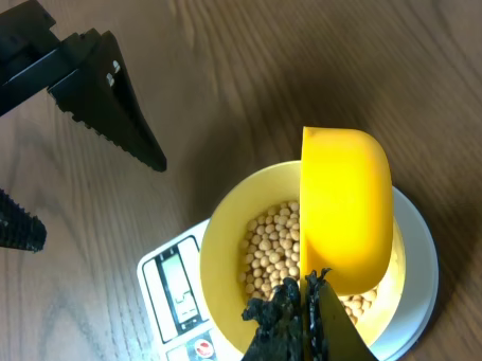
Prompt: How long is the bright yellow scoop please, in inches? Reply in plain English.
Response: I'd guess 2.4 inches.

Prompt: What's the distance from my viewpoint to the bowl at (269,188), in inches? Reply in plain English.
Response: Somewhere near 8.8 inches.

Prompt: Who's closer to the camera, the scale or the bright yellow scoop? Reply in plain English.
Response: Pretty sure it's the bright yellow scoop.

Prompt: Distance from the bright yellow scoop at (344,192) to the scale at (198,356), in inches? Reply in plain English.
Response: Around 7.9 inches.

Prompt: Determine whether the bright yellow scoop is wider than 2 inches. True or false?
Response: False

